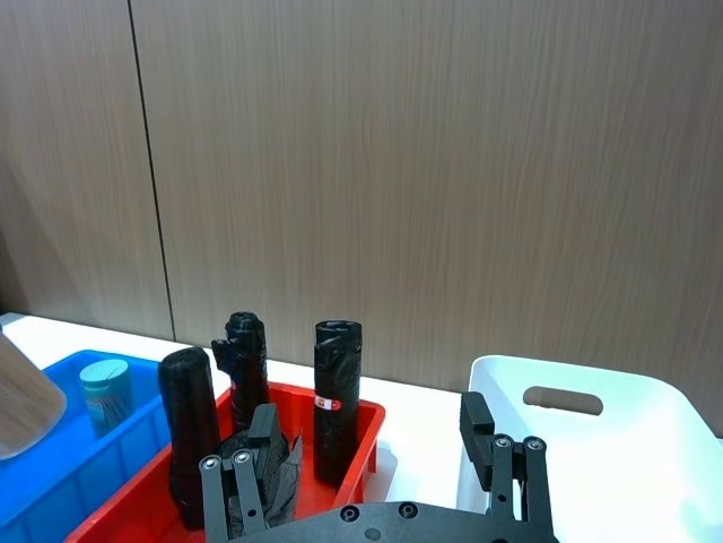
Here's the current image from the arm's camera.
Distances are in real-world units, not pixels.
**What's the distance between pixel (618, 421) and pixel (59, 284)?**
roughly 87.4 cm

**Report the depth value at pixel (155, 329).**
roughly 75.1 cm

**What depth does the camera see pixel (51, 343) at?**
roughly 73.7 cm

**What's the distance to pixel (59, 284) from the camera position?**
roughly 78.3 cm

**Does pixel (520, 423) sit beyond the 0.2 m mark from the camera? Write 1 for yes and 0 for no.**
1

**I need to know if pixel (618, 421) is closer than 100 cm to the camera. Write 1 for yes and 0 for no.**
1

